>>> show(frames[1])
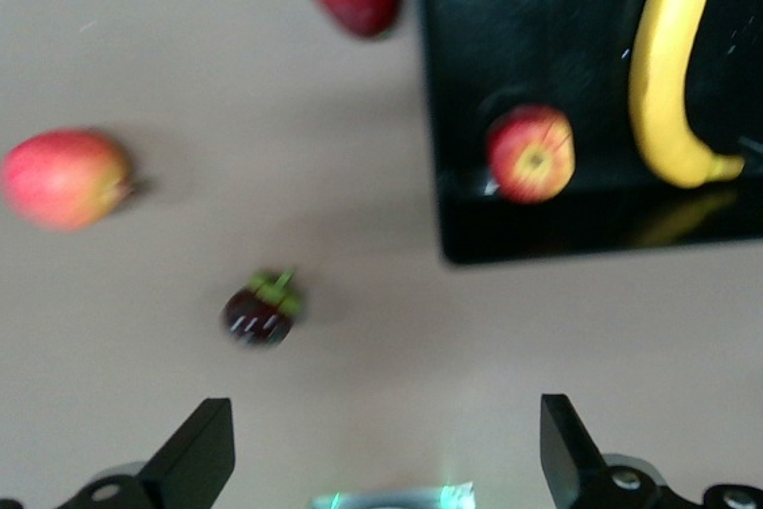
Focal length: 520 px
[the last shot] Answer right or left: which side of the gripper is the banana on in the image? Right.
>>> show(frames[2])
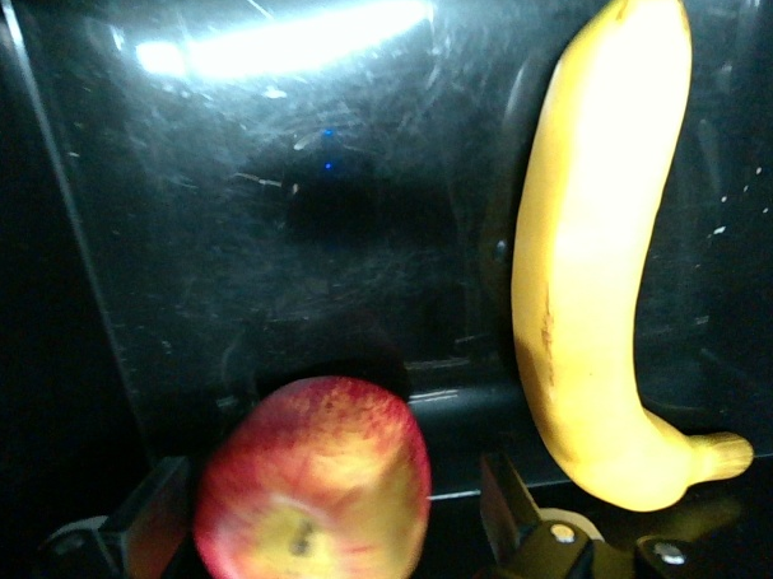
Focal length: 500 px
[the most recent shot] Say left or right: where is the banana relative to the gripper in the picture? Right.
